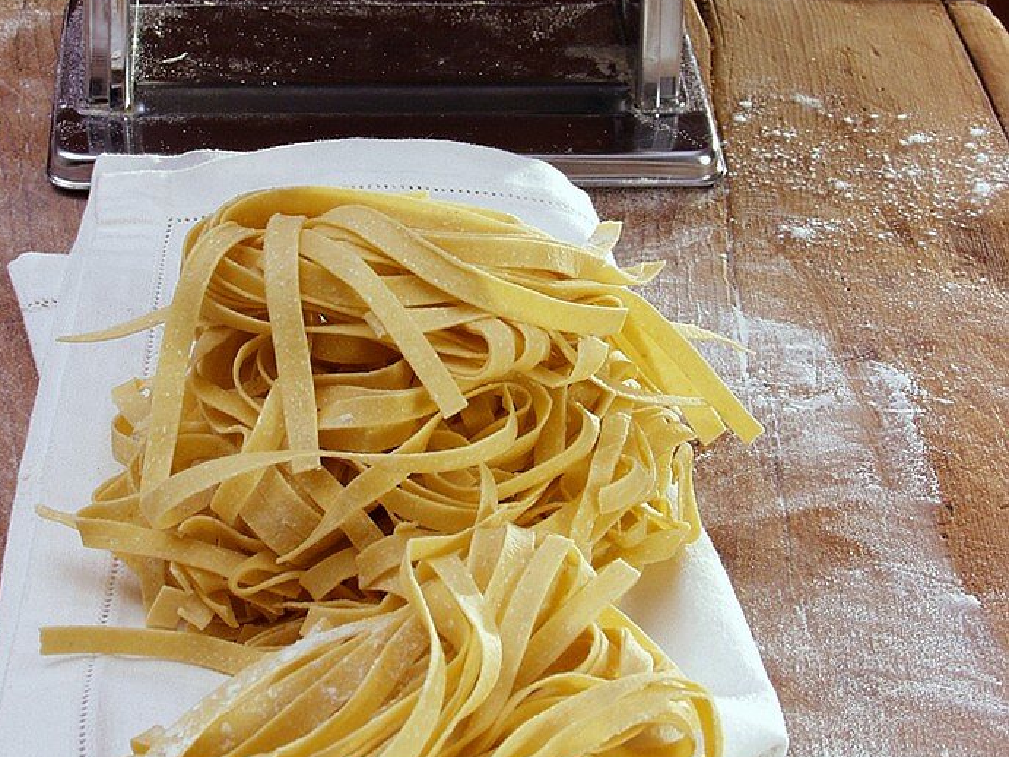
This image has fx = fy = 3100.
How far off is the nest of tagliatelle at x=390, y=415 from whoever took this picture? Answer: 80.9 cm
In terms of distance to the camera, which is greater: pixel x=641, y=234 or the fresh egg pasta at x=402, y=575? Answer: pixel x=641, y=234
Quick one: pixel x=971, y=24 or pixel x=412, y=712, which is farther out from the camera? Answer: pixel x=971, y=24
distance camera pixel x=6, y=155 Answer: 101.8 cm
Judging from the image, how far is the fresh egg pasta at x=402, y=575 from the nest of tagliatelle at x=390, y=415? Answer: 5.4 cm
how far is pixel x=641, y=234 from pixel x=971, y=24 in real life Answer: 19.5 cm
